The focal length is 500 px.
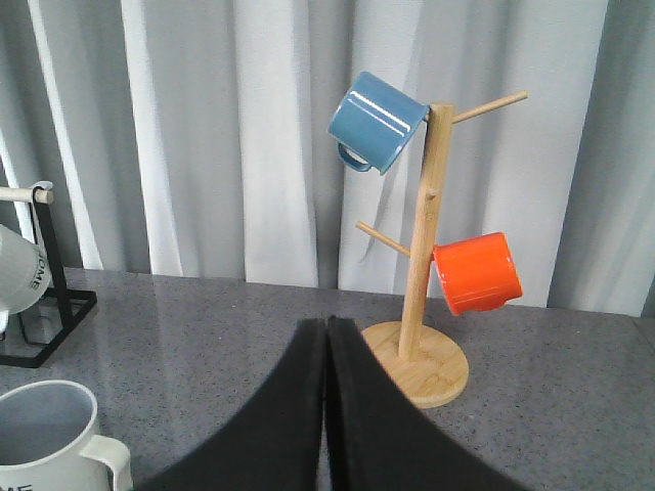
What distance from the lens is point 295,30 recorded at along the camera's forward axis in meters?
0.550

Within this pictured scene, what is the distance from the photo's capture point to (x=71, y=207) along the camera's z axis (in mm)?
712

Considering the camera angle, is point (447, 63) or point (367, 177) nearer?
point (447, 63)

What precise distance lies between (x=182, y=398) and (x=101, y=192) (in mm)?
328

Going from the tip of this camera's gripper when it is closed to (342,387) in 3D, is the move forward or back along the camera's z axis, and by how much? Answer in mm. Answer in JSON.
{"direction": "back", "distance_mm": 34}

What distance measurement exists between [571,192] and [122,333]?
1.852 feet

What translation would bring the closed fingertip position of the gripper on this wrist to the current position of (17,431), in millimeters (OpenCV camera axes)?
(-234, 117, 267)

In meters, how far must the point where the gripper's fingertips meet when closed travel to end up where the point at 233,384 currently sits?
0.443

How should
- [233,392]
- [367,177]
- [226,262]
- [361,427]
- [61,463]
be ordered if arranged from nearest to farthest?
[361,427], [61,463], [233,392], [367,177], [226,262]

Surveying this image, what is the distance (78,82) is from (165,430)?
42.0cm

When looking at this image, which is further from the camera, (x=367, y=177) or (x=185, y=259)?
(x=185, y=259)

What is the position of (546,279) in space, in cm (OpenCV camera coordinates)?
(28.6, 5.9, 65.4)

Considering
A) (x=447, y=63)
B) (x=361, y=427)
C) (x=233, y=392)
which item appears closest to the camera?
(x=361, y=427)

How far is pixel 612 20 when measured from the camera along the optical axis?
1.737ft

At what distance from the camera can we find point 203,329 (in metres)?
0.611

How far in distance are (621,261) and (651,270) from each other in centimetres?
4.3

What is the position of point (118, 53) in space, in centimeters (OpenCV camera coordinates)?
(-25.1, -21.9, 61.9)

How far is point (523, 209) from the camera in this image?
0.613m

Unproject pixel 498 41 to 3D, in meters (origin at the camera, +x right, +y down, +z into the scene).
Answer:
(0.191, -0.211, 0.556)

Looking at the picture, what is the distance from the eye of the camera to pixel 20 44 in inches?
24.19

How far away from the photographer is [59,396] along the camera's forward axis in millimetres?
392

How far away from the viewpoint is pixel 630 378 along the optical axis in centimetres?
55.7

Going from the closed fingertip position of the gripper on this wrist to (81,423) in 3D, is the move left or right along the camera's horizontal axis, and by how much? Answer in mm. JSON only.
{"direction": "left", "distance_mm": 189}

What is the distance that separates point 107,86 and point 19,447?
1.414 feet

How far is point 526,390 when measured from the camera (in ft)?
1.762

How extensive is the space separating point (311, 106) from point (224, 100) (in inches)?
4.55

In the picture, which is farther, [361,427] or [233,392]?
[233,392]
